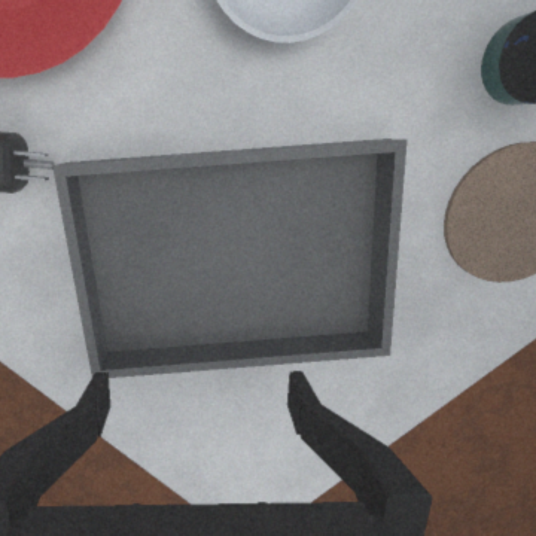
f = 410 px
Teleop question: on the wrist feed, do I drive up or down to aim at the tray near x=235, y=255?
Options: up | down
up
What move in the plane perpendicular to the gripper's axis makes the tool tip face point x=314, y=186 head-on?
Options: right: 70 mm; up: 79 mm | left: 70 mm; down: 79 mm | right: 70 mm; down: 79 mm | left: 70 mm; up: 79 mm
right: 70 mm; up: 79 mm
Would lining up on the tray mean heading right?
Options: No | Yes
Yes
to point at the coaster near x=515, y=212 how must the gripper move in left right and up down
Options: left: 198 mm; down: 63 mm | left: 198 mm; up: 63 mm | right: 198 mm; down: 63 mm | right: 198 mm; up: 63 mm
right: 198 mm; up: 63 mm
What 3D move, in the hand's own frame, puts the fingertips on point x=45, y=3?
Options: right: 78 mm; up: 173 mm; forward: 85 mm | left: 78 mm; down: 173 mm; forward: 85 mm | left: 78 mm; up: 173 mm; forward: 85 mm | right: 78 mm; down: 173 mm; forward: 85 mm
left: 78 mm; up: 173 mm; forward: 85 mm
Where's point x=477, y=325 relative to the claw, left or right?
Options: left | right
right
